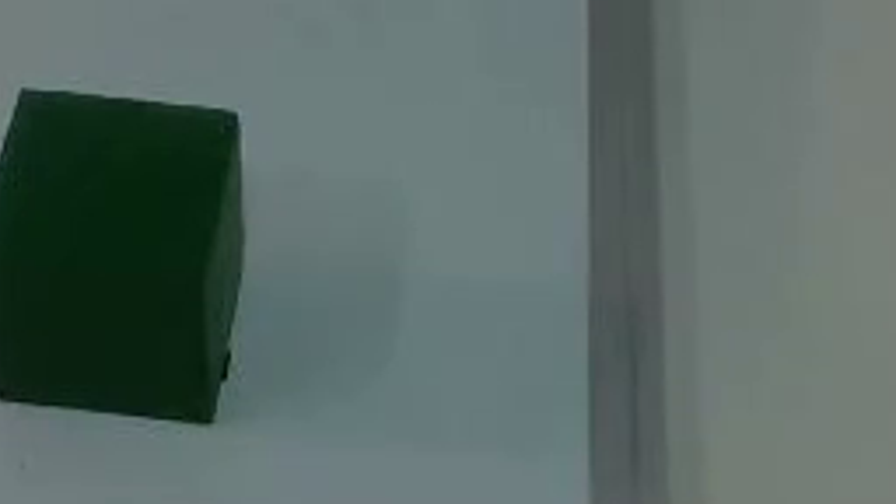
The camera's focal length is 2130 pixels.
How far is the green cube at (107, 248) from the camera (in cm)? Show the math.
Real size ≈ 6.7 cm
Edges: (90, 407), (124, 101)
Apparent size = √((124 - 90)² + (407 - 101)²) = 308 px
Distance = focal length · real size / apparent size = 2130 · 6.7 / 308 = 46.3 cm
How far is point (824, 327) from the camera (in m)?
0.490
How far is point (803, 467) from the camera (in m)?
0.465
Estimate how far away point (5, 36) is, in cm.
55.2
